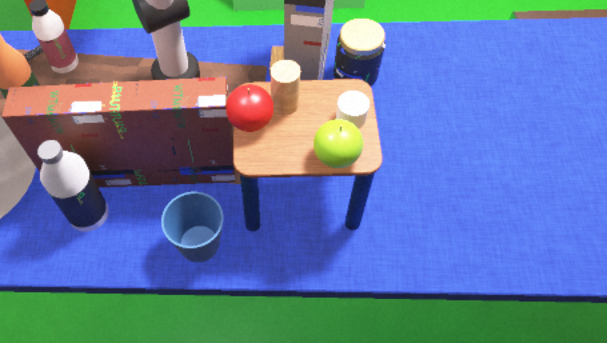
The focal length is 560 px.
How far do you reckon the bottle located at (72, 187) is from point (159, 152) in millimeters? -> 135 mm
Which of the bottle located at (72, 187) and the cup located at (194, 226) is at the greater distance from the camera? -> the cup
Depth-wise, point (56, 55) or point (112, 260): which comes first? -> point (112, 260)
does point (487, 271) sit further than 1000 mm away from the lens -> no
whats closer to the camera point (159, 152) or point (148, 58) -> point (159, 152)
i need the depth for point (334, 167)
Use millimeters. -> 694 mm
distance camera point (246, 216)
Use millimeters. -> 820 mm
